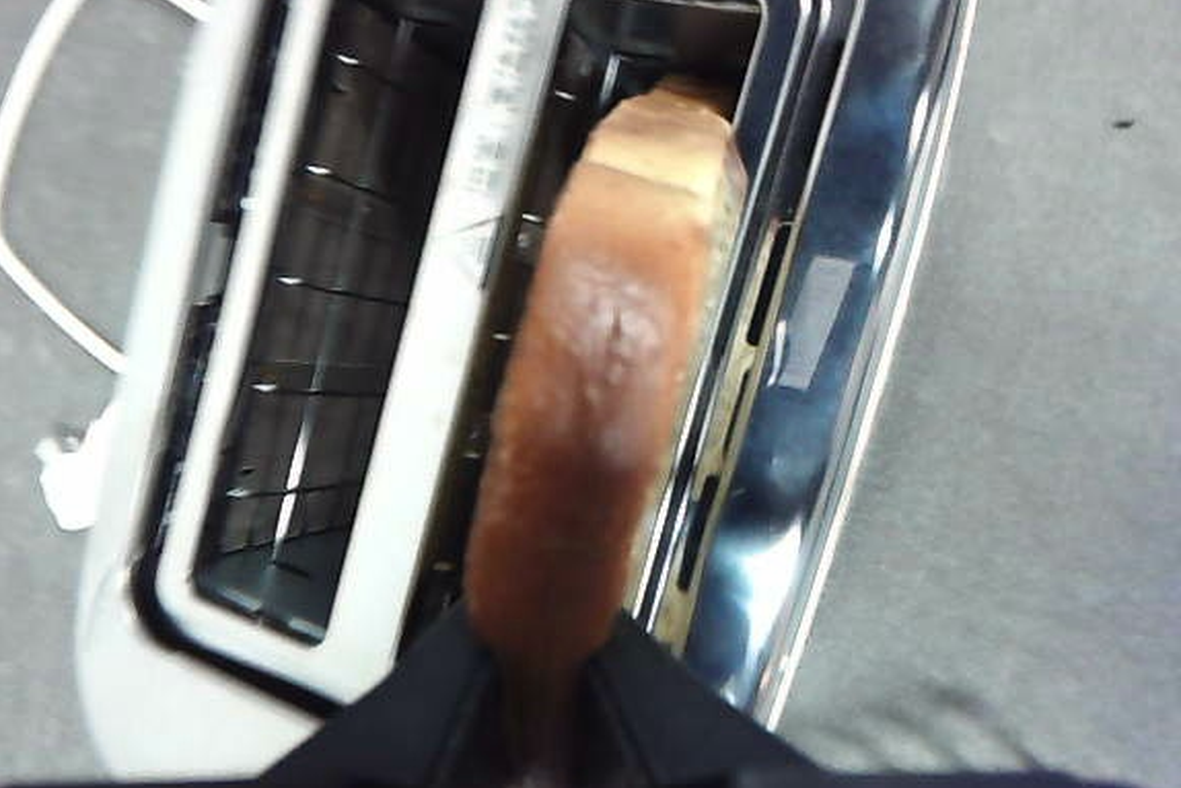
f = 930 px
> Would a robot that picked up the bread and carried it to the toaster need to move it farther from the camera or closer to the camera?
farther
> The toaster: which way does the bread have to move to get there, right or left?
left
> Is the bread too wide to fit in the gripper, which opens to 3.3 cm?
no
